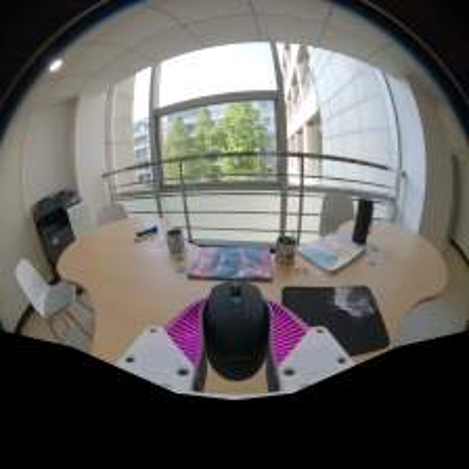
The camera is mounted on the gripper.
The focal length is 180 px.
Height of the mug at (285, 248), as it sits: 9 cm
